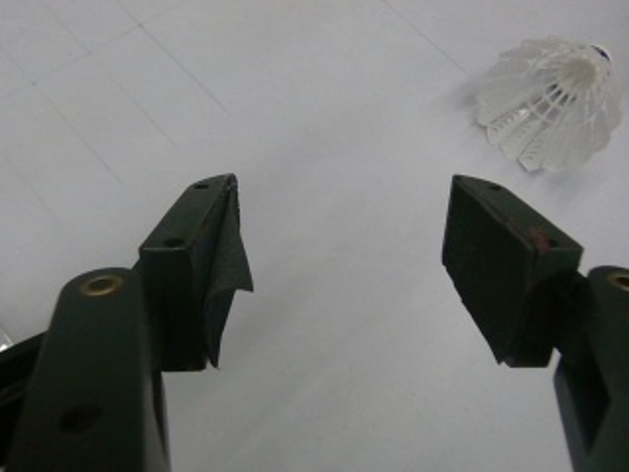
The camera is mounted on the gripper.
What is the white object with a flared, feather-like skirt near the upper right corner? A shuttlecock.
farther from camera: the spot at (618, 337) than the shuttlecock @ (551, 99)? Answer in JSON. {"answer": false}
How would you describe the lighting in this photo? The lighting is rather dim and soft, giving the pale surface a greyish appearance.
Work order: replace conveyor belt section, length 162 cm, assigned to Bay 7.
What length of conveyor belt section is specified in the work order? 162 cm
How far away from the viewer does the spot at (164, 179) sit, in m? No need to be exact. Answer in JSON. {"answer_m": 0.20}
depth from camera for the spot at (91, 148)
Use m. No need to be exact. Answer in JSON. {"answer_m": 0.20}
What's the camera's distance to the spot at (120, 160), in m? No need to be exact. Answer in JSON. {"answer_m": 0.20}
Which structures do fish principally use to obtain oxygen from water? Fish principally use their gills to obtain oxygen from water.
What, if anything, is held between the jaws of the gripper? Nothing is held between the jaws, which are open.
